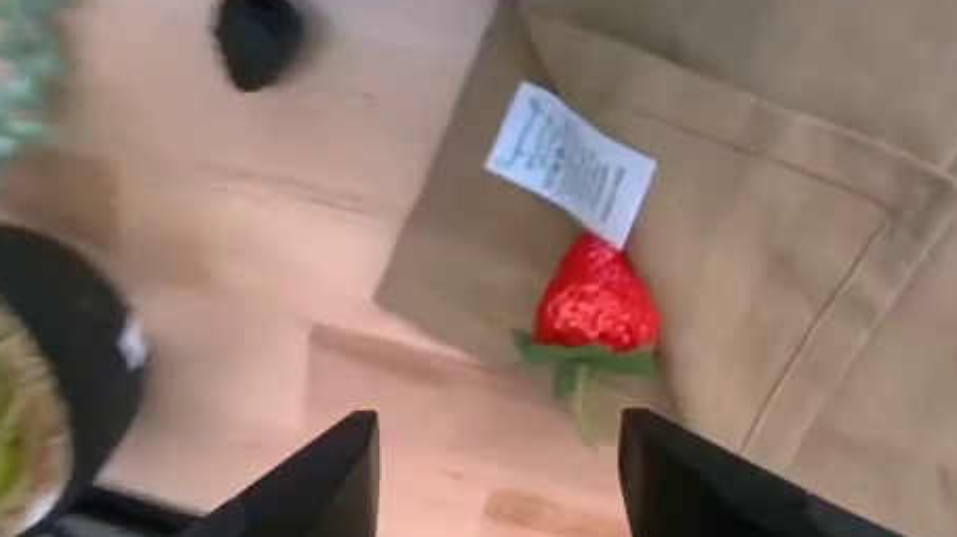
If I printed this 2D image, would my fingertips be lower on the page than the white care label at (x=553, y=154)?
yes
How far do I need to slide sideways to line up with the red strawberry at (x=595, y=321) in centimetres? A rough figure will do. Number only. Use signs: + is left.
-3
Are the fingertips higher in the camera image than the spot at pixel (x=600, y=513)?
yes
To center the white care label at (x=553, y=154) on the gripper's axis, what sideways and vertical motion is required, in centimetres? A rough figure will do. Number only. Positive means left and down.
[-2, -3]
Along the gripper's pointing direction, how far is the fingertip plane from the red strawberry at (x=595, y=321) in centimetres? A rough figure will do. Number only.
7
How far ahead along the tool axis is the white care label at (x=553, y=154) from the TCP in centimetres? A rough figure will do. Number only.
9
